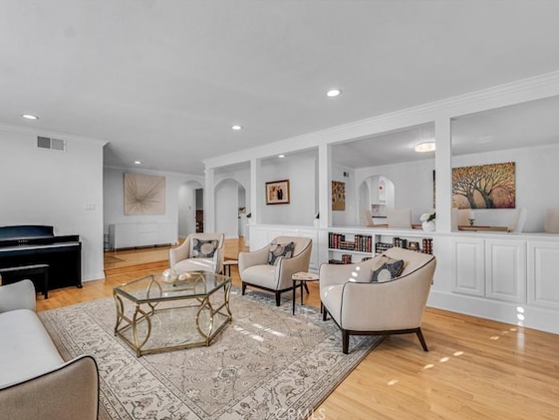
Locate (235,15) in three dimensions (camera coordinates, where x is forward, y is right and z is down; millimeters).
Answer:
(1789, -288, -1255)

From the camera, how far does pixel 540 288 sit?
291cm

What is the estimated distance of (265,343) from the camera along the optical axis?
2473mm

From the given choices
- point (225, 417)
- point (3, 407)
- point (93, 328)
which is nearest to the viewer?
point (3, 407)

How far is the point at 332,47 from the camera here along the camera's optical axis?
219 centimetres

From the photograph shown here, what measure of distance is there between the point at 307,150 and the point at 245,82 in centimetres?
239

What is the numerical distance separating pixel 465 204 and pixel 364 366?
5.64 meters

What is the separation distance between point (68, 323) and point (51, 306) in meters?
0.82

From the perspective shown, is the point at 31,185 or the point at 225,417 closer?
the point at 225,417

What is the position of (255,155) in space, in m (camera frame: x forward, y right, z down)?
(5.53, -0.49, -1.09)

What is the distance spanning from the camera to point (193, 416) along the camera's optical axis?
1.59m

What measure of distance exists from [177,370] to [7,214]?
393 centimetres

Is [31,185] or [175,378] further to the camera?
[31,185]

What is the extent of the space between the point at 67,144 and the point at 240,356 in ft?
14.7

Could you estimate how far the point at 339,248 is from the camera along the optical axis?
4.42 metres

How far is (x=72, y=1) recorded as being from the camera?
1.61 metres

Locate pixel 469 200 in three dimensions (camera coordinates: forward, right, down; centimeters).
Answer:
(635, 417, -22)

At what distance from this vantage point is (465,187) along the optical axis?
253 inches

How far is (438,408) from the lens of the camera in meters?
1.73

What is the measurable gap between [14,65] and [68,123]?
5.54 feet

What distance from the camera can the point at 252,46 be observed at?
2.13m

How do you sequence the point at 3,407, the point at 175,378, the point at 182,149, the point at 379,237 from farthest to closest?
the point at 182,149
the point at 379,237
the point at 175,378
the point at 3,407
